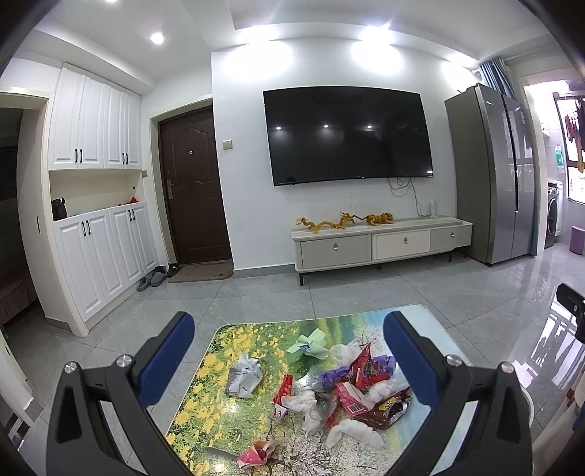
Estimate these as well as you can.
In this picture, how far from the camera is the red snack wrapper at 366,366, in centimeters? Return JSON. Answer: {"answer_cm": 32.7}
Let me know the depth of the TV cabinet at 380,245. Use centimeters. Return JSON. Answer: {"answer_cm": 177.7}
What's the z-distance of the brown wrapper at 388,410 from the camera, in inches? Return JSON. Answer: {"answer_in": 10.0}
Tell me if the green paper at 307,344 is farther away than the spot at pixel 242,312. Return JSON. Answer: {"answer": false}
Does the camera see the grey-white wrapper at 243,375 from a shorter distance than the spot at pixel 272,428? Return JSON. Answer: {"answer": false}
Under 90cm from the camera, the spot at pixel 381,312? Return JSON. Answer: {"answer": true}
